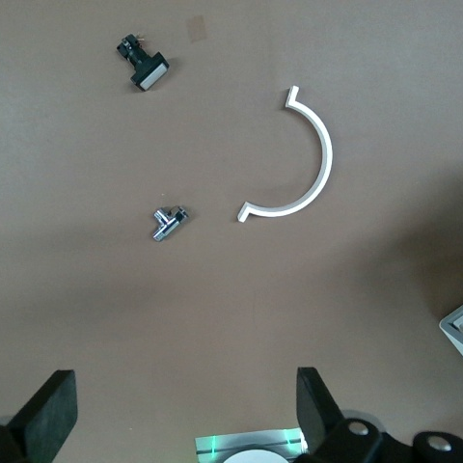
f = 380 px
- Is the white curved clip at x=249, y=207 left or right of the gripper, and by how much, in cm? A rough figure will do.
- right 6 cm
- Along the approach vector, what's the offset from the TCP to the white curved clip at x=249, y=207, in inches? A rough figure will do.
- 14 in
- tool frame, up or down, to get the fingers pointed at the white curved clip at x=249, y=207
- up
